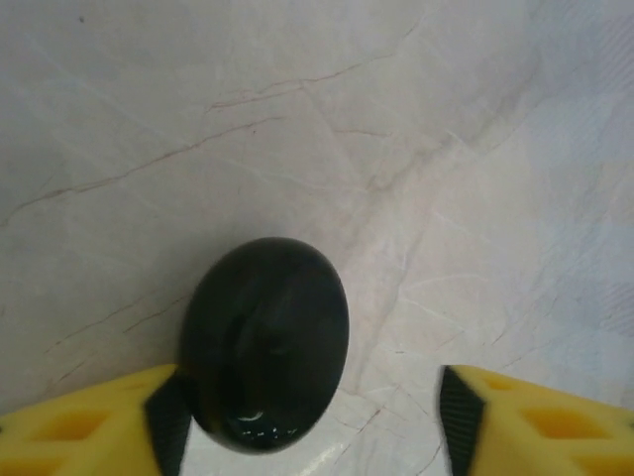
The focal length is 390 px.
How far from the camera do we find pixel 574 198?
262 mm

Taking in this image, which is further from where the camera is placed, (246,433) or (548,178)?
(548,178)

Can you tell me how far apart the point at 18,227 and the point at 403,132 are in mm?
118

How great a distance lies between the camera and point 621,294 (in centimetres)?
36.5

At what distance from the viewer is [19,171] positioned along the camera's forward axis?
7.2 centimetres

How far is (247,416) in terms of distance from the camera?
0.079 metres

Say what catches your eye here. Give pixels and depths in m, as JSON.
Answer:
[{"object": "black charging case", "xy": [265, 342], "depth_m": 0.078}, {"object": "table", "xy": [475, 149], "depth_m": 0.174}]

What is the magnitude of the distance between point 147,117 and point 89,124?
12 mm

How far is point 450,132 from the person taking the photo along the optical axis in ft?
0.525

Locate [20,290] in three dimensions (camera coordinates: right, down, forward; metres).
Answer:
(-0.055, 0.010, 0.073)

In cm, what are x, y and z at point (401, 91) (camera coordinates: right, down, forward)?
(3.2, -5.3, 13.8)

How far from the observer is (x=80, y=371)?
0.081 m

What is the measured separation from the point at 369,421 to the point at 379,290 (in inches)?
1.93

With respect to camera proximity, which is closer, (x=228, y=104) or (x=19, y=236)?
(x=19, y=236)

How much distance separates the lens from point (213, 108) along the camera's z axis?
0.310ft

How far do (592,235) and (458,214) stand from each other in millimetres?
197

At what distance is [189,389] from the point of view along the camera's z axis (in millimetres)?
78

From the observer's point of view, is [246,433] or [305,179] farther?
[305,179]
